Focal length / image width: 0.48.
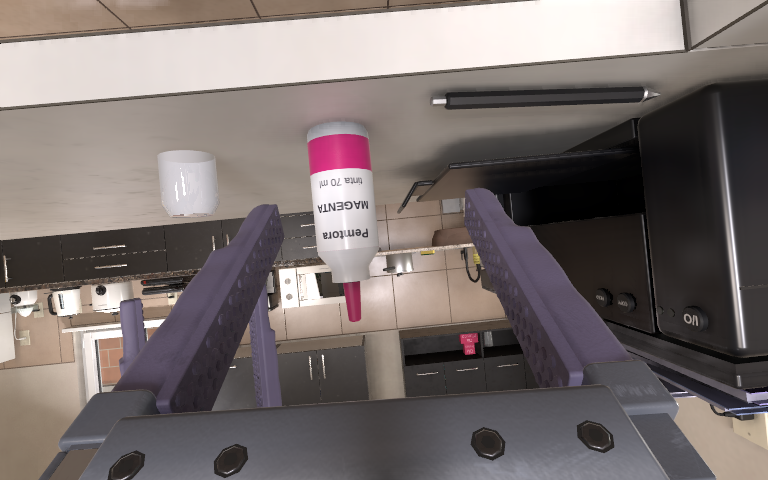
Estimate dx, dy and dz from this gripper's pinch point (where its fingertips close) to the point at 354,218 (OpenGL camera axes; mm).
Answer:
(-12, 1, -56)

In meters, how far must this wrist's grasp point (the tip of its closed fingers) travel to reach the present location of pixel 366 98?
0.07

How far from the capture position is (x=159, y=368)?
8.4 centimetres

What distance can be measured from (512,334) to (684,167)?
3.11 m

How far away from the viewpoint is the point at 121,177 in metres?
0.31

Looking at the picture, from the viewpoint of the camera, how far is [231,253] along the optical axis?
0.13 meters

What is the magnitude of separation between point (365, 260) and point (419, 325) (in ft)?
9.72

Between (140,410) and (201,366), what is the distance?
1.8 centimetres

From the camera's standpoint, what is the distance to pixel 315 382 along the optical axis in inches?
107.92

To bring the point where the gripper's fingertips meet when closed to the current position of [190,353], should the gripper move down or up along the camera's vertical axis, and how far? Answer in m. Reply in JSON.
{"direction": "down", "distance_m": 0.038}

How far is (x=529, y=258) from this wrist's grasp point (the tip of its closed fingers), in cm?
7.6

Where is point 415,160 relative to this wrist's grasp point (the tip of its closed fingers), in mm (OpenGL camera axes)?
(35, 63, -188)

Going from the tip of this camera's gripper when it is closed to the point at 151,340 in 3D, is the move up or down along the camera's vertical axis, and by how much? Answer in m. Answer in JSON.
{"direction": "down", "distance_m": 0.036}

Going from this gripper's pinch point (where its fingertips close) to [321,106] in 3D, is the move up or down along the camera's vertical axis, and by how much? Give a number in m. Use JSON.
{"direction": "up", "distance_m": 0.058}

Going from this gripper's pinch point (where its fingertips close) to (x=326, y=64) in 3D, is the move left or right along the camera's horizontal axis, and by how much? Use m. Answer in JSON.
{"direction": "left", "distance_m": 0.021}

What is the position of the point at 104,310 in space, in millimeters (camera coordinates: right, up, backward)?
(-1934, -488, -2622)

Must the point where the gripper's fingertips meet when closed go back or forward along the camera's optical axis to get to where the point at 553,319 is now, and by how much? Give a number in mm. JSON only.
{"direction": "back", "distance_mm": 78}

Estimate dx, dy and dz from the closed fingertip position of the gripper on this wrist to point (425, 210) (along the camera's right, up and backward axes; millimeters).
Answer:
(345, 230, -2941)

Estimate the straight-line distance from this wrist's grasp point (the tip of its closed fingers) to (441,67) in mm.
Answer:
73

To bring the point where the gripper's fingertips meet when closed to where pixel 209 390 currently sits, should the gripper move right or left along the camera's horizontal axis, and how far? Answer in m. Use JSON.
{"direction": "left", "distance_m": 0.038}
